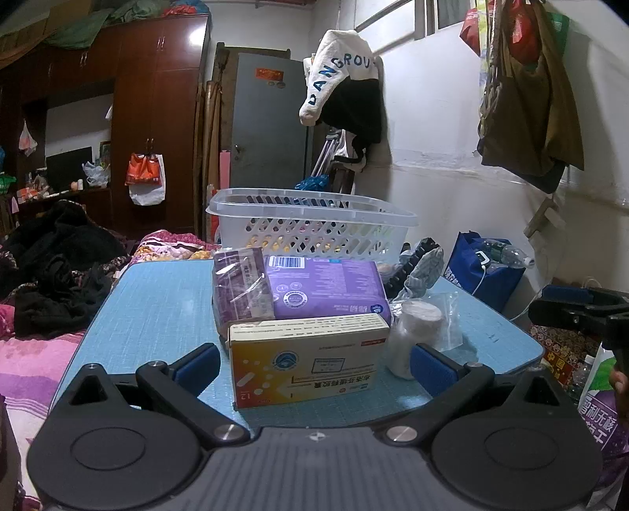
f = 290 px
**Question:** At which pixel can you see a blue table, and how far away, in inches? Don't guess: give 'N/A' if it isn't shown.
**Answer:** column 157, row 306, 13 inches

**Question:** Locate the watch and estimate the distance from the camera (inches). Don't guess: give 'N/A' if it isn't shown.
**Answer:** N/A

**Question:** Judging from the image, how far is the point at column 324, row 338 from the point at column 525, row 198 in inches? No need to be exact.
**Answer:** About 33 inches.

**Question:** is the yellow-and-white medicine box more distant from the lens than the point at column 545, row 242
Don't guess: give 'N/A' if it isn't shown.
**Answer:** no

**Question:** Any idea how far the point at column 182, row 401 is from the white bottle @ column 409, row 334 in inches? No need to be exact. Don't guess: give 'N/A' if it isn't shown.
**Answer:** Just about 8 inches.

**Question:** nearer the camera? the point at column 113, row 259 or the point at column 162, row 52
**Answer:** Should be the point at column 113, row 259.

